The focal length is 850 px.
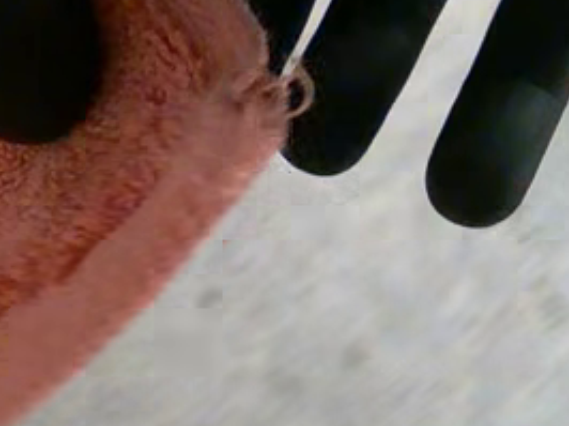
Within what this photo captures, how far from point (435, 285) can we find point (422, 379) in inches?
2.64

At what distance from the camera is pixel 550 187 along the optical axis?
667 millimetres

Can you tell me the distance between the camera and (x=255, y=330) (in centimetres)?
53.6

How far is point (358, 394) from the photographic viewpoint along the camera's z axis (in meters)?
0.55

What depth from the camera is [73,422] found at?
0.48 meters

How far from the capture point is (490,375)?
0.59 meters

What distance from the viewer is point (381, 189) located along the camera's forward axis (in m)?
0.60

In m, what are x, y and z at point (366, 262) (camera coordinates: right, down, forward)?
(0.055, 0.033, 0.581)

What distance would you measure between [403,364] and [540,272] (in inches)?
5.48

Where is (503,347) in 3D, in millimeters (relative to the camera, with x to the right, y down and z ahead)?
(152, 94, 604)

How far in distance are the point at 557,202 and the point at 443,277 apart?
126mm

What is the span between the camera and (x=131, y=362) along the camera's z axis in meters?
0.50

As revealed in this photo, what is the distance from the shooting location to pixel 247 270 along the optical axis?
545 mm

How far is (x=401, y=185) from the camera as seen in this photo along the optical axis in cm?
61.1

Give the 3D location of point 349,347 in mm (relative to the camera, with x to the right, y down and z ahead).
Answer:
(42, 88, 556)
